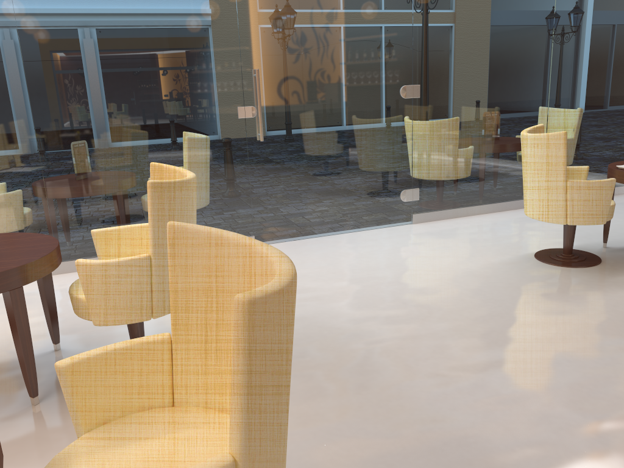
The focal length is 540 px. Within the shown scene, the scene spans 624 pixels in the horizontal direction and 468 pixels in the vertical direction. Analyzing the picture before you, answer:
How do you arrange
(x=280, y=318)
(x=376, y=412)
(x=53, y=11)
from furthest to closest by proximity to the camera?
(x=53, y=11), (x=376, y=412), (x=280, y=318)

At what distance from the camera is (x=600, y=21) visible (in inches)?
224

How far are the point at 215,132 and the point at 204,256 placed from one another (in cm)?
320

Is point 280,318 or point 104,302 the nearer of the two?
point 280,318

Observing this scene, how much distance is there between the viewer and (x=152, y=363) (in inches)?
63.9

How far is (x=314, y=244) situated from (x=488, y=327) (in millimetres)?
2102

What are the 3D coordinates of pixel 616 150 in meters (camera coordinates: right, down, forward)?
(3.49, -0.95, 6.19)

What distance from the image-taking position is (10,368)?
2892 mm

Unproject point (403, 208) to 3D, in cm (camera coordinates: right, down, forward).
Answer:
(92, -26, 540)

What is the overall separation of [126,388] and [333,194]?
12.0 ft

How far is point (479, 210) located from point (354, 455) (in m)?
4.11

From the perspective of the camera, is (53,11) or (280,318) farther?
(53,11)

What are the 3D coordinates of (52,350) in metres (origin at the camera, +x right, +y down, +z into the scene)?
(-1.49, 0.66, 3.09)

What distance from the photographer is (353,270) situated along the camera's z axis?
4189 millimetres

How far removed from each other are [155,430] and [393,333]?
5.95 ft

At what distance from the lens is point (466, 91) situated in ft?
17.5

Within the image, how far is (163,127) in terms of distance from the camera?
175 inches

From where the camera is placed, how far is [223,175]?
15.4ft

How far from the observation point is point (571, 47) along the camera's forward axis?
18.5ft

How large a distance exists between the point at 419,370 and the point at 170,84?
304cm

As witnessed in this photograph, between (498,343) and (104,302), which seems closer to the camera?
(104,302)

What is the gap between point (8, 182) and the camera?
4137 mm

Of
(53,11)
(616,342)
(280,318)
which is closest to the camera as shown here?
(280,318)
